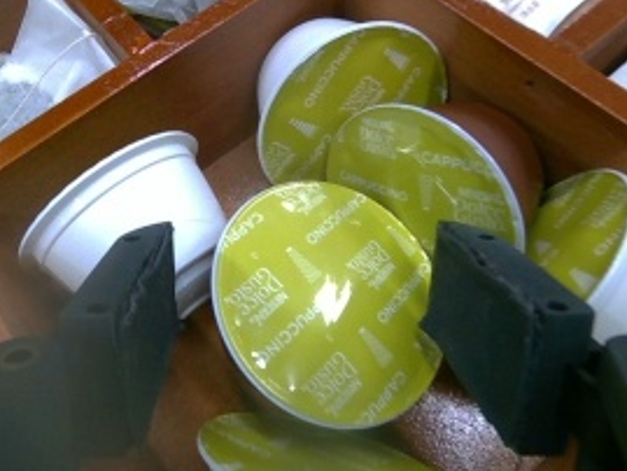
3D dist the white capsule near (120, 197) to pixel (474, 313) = 74mm
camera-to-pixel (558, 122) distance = 118mm
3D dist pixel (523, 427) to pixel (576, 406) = 7mm
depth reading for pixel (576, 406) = 69mm
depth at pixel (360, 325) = 105mm
